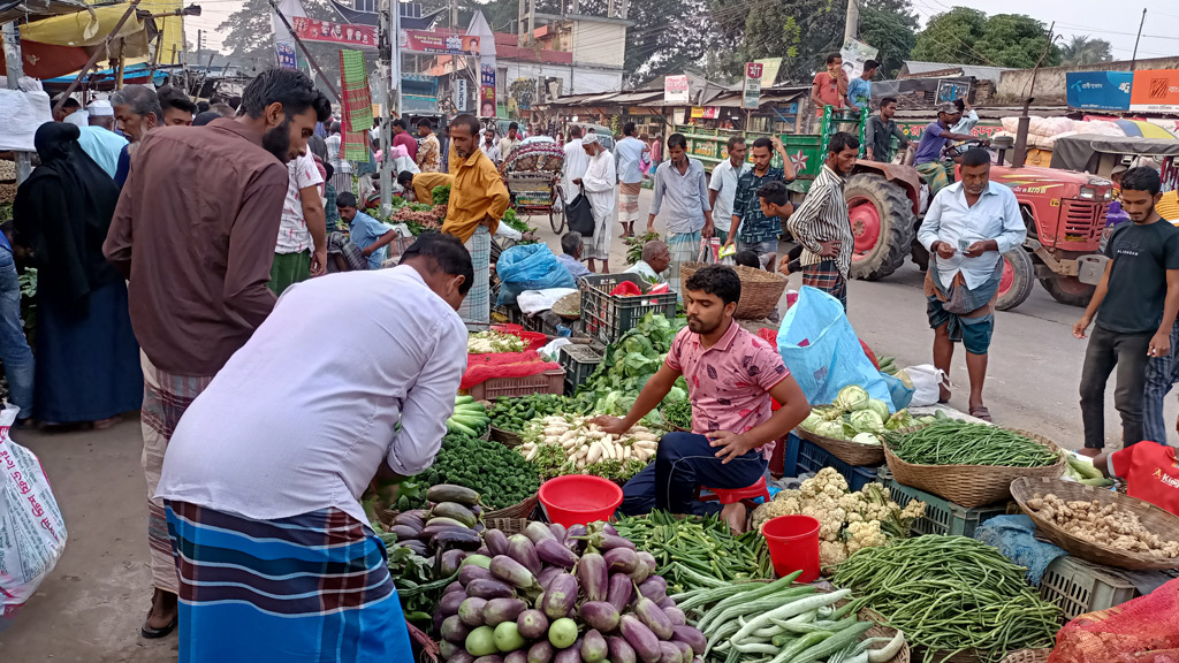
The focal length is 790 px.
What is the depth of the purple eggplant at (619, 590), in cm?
239.5
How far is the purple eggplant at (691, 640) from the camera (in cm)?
239.8
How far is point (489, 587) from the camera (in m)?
2.35
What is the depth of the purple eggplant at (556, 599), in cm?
227.3
